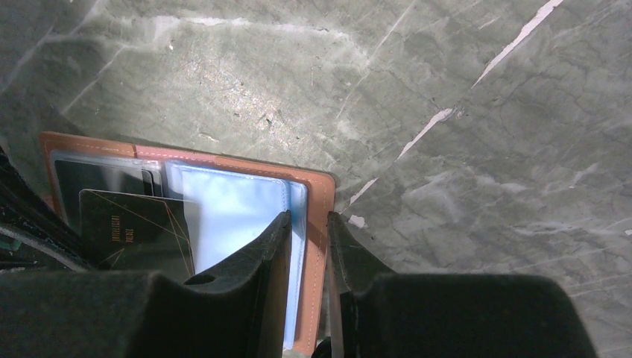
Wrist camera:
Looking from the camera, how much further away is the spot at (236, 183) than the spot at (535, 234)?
about 2.4 cm
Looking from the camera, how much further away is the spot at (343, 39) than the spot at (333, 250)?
about 2.6 cm
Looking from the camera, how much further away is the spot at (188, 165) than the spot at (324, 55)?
about 3.2 cm
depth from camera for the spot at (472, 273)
about 14.5 cm
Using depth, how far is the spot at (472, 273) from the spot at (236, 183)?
about 11.7 cm
